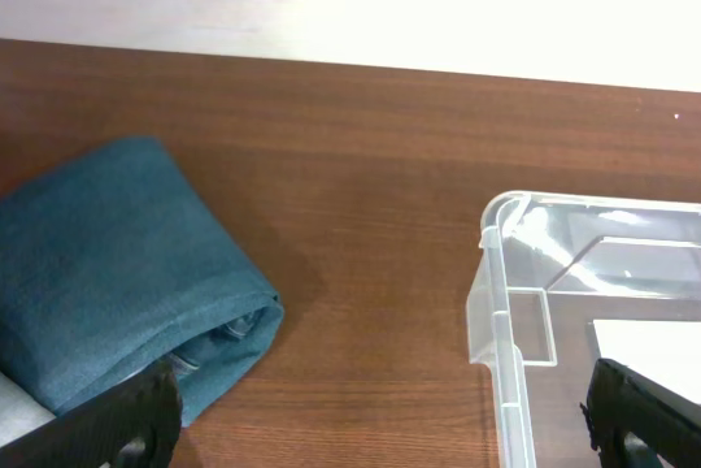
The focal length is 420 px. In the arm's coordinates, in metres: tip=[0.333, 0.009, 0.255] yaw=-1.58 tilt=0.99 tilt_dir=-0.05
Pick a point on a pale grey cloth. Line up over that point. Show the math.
Pale grey cloth: pixel (7, 415)
Where the gripper would land: (365, 456)
Gap right in the picture ≈ -0.234 m
Gap up in the picture ≈ 0.017 m
Picture right, in the arm's axes = (cos(yaw), sin(yaw)) = (cos(-1.58), sin(-1.58)) = (-0.009, -1.000)
Picture up, in the arm's axes = (-sin(yaw), cos(yaw)) = (1.000, -0.009)
Move = gap right × picture right + gap up × picture up = -0.234 × (-0.009, -1.000) + 0.017 × (1.000, -0.009) = (0.019, 0.234) m
New position = tip + move = (0.333, 0.009) + (0.019, 0.234) = (0.352, 0.243) m
Length of the move = √(0.019² + 0.234²) = 0.235 m
Lined up before the move (within 0.02 m)? 0.235 ≥ 0.02, so no
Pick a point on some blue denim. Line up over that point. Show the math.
Blue denim: pixel (120, 285)
Where the gripper would land: (365, 456)
Gap right in the picture ≈ -0.194 m
Gap up in the picture ≈ 0.110 m
Picture right, in the arm's axes = (cos(yaw), sin(yaw)) = (cos(-1.58), sin(-1.58)) = (-0.009, -1.000)
Picture up, in the arm's axes = (-sin(yaw), cos(yaw)) = (1.000, -0.009)
Move = gap right × picture right + gap up × picture up = -0.194 × (-0.009, -1.000) + 0.110 × (1.000, -0.009) = (0.112, 0.193) m
New position = tip + move = (0.333, 0.009) + (0.112, 0.193) = (0.445, 0.202) m
Length of the move = √(0.112² + 0.193²) = 0.223 m
Lined up before the move (within 0.02 m)? 0.223 ≥ 0.02, so no
